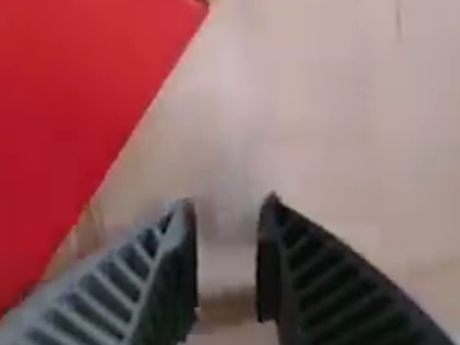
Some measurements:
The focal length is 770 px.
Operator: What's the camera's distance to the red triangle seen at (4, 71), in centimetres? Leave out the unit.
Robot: 11.3
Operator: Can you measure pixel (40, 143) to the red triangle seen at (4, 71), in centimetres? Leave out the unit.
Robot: 1.2
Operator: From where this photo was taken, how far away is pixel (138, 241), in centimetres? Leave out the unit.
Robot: 11.4
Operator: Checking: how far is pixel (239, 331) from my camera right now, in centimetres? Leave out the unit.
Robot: 12.8
